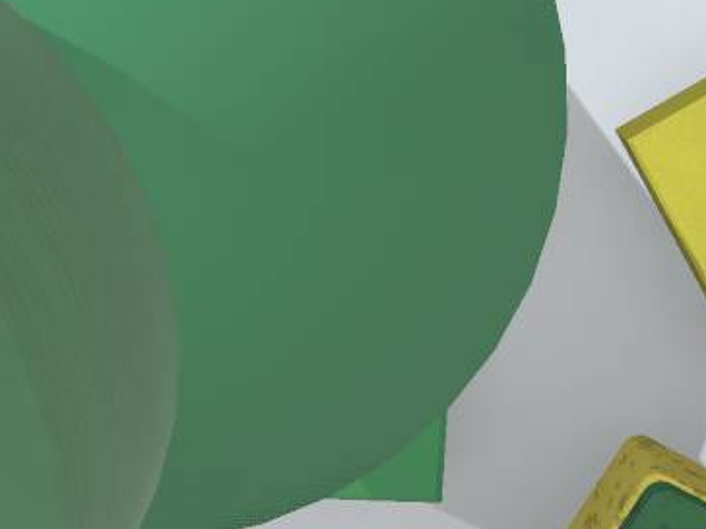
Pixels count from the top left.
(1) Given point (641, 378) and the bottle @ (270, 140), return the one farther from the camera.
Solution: point (641, 378)
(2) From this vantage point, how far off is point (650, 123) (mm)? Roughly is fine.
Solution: ~207 mm
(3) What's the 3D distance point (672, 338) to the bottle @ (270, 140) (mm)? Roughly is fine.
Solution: ~193 mm
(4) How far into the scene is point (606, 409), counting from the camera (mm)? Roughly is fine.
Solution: ~235 mm
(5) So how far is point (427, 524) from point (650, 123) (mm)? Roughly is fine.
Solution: ~99 mm
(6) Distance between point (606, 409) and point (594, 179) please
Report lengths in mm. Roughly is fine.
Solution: ~50 mm
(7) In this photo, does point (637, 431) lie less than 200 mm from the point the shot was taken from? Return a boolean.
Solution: false
